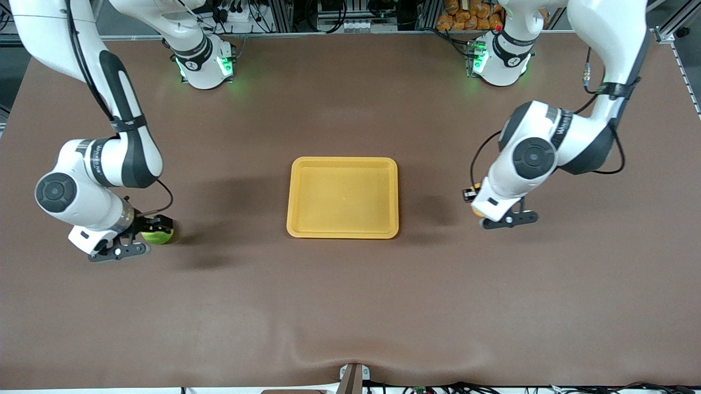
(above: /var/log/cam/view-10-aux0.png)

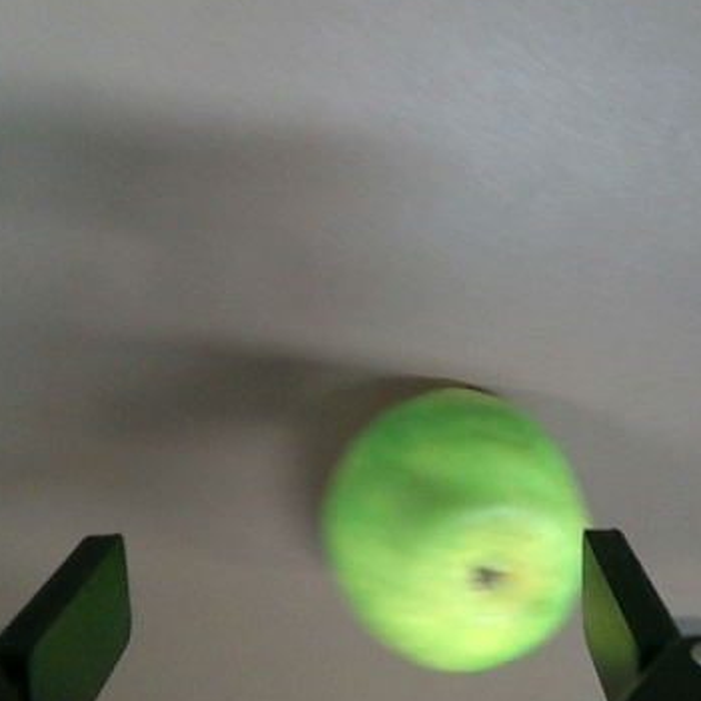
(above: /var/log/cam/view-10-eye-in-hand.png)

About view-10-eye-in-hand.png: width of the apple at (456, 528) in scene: 2.9 inches
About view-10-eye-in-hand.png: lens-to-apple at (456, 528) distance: 7.9 inches
